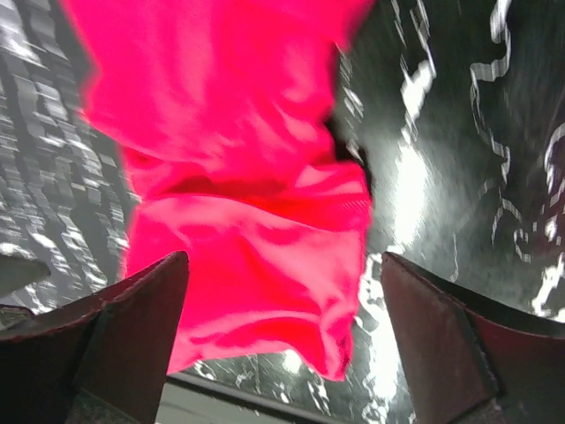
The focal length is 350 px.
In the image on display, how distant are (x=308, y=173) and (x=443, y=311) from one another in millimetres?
150

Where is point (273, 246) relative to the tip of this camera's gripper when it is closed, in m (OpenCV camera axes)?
(-0.008, 0.004, 0.110)

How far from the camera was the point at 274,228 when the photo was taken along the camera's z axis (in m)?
0.251

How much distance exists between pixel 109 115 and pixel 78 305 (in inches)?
7.50

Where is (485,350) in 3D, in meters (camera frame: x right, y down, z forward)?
(0.042, 0.028, 0.071)

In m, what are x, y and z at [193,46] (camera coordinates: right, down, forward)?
(-0.055, -0.101, 0.205)

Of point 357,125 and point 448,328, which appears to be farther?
point 357,125

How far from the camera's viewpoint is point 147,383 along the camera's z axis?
107 millimetres

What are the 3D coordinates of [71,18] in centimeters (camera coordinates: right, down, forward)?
(-15.9, -14.6, 25.4)

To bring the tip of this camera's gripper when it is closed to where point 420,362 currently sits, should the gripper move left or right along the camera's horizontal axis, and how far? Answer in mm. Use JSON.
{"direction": "right", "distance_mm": 43}

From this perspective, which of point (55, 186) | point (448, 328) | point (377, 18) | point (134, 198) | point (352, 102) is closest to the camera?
point (448, 328)

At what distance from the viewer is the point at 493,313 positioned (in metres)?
0.081

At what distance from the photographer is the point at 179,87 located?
0.723 feet

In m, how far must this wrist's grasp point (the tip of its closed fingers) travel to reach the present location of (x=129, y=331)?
0.070

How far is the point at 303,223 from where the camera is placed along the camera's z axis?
0.749 feet

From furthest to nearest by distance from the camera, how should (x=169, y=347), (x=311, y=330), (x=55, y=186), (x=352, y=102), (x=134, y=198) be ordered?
(x=55, y=186) → (x=134, y=198) → (x=311, y=330) → (x=352, y=102) → (x=169, y=347)

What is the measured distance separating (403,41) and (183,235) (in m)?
0.205

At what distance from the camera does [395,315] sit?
13.1cm

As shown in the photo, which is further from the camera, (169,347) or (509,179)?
(509,179)

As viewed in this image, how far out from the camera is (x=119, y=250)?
0.371m

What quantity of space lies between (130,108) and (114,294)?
17.8cm

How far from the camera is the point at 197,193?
10.54 inches

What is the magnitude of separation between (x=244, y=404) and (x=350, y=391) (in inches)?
6.21

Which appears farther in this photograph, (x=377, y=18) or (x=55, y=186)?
(x=55, y=186)

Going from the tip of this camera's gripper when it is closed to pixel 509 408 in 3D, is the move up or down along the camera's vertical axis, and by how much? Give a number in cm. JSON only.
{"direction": "down", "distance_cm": 1.8}

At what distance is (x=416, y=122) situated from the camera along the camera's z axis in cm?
21.4

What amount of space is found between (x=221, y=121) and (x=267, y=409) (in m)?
0.367
